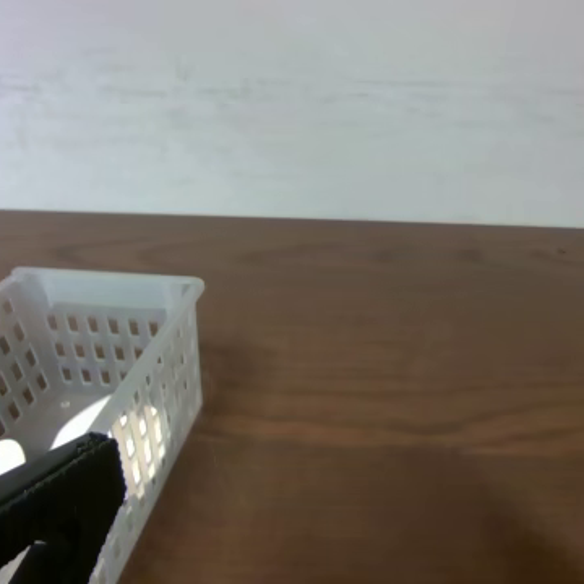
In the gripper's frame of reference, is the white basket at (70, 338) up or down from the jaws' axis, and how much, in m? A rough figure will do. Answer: down 0.10 m
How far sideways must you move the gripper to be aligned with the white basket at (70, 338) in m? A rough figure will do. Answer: left 0.19 m
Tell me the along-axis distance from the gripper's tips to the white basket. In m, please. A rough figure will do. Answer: 0.22 m
